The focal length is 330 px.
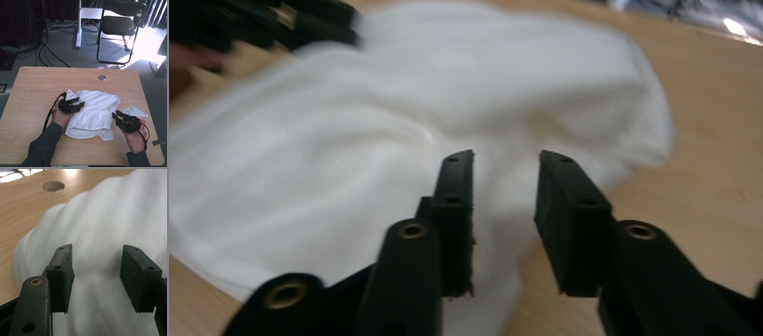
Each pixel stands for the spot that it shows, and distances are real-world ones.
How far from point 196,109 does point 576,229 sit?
0.38m

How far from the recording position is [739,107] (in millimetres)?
303

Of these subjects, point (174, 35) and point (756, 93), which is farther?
point (756, 93)

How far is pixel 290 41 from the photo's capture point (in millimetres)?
194

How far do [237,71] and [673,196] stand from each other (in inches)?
17.13

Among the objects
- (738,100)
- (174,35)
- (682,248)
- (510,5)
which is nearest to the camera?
(174,35)

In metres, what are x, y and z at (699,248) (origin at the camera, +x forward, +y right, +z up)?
(0.219, 0.157, -0.054)

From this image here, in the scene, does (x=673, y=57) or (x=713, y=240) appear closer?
(x=713, y=240)

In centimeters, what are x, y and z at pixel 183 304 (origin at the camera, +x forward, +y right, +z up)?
(20.1, -16.8, -8.1)

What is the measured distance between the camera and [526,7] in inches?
16.97

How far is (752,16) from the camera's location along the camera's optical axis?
1.58 m

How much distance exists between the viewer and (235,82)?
346mm

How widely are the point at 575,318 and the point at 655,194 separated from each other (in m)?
0.12

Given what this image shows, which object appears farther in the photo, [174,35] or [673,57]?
[673,57]

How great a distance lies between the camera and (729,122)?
0.29m

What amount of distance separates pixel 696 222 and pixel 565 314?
122mm

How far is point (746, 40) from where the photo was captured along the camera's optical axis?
0.38 m

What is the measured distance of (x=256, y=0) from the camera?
0.21m

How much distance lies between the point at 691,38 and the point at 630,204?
26.7cm

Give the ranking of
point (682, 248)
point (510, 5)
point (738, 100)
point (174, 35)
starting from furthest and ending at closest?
point (510, 5) → point (738, 100) → point (682, 248) → point (174, 35)

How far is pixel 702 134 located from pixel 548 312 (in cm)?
21.6

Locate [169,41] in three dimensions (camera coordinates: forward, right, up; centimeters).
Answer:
(16.4, -14.4, 6.2)

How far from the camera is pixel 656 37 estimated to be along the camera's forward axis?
38.4 centimetres
